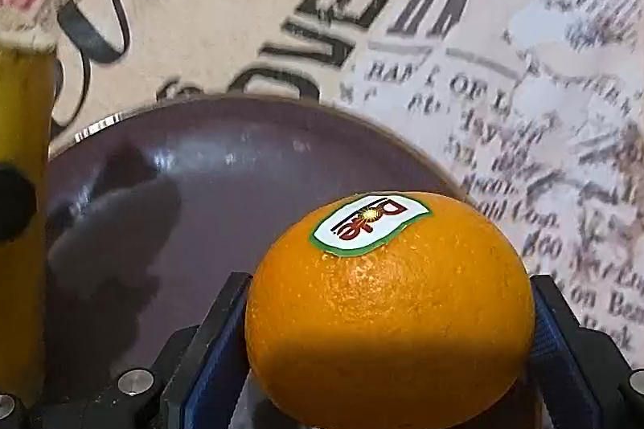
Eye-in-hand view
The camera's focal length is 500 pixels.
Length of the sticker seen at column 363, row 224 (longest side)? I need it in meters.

0.019

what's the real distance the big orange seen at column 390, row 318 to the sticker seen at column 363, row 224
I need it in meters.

0.018

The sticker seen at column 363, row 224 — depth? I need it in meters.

0.089

